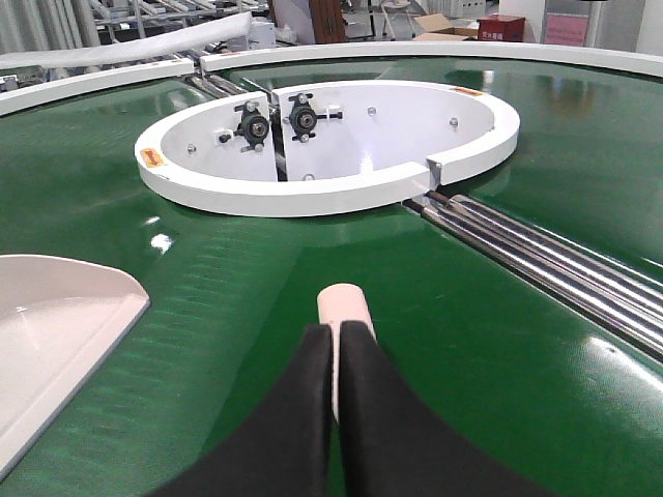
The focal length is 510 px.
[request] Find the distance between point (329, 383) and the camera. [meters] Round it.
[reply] About 0.11 meters.
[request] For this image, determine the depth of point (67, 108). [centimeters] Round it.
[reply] About 121 centimeters.
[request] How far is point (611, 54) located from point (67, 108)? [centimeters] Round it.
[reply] About 136 centimeters.
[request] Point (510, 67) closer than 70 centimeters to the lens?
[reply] Nope.
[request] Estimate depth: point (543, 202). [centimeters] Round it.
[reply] About 66 centimeters.
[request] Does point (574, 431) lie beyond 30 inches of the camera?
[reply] Nope.
